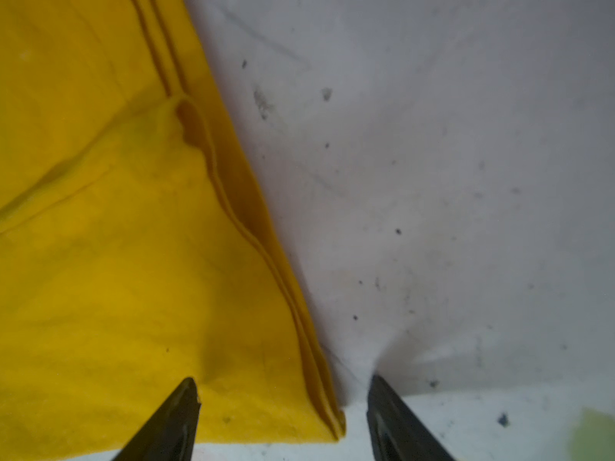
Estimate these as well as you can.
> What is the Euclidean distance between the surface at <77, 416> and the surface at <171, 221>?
117 mm
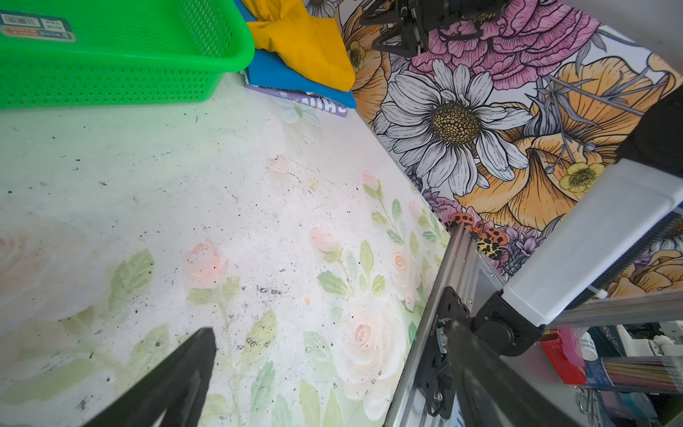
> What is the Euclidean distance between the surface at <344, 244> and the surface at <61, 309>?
306 mm
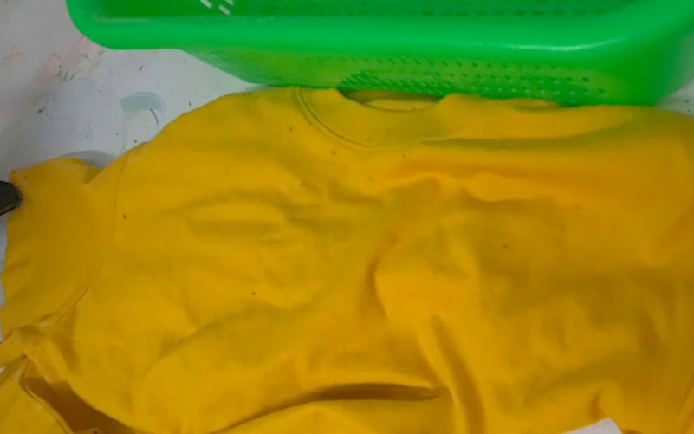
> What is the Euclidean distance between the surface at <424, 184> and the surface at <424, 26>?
98 mm
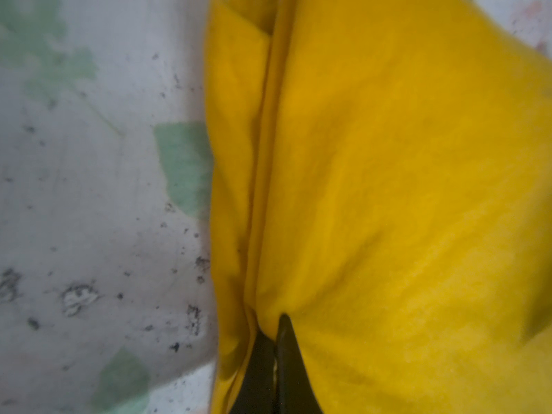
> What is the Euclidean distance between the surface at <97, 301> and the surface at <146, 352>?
25 mm
